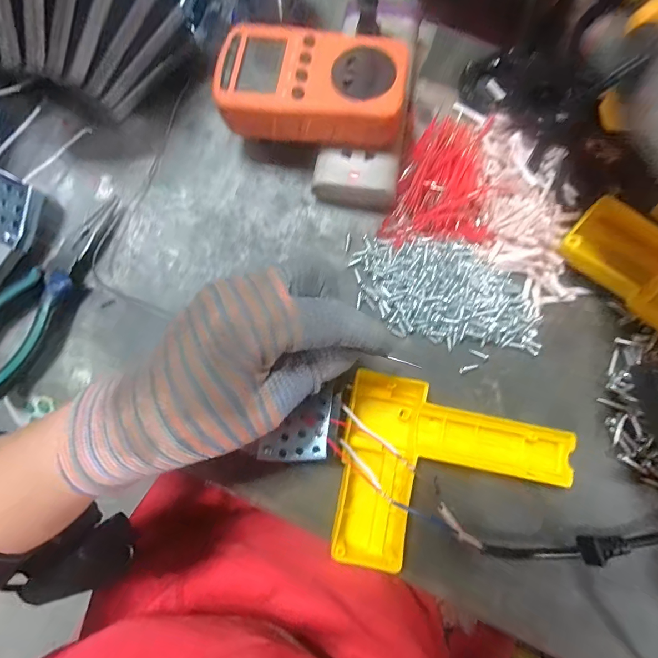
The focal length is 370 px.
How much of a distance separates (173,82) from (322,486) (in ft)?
1.120

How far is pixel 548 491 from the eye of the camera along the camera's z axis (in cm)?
25.2

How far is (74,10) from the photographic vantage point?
0.229 metres

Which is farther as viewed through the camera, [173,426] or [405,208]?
[405,208]

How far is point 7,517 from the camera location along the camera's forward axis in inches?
7.11

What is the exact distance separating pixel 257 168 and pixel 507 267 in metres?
0.212

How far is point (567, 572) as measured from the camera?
0.797ft

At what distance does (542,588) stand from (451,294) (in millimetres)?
204

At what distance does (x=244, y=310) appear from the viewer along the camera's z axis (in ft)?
0.493

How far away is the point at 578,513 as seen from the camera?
25.1cm

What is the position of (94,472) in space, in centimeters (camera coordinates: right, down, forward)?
(-10.2, 6.3, 16.0)

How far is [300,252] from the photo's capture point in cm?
28.7

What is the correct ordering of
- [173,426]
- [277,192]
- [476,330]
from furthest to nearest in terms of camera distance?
[277,192], [476,330], [173,426]

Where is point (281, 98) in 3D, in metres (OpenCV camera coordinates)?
(-0.031, -0.153, 0.245)

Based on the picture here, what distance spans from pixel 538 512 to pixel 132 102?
43.1 centimetres

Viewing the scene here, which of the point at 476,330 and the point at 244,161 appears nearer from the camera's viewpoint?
the point at 476,330

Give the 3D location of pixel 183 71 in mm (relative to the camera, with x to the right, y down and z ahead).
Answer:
(-120, -213, 306)

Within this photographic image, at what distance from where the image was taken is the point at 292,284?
0.563 feet

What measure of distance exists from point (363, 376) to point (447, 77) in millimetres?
267

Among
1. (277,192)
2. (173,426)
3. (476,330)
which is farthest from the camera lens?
(277,192)

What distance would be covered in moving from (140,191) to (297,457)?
23.8 cm

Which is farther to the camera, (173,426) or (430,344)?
(430,344)

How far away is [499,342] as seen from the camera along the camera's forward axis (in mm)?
273
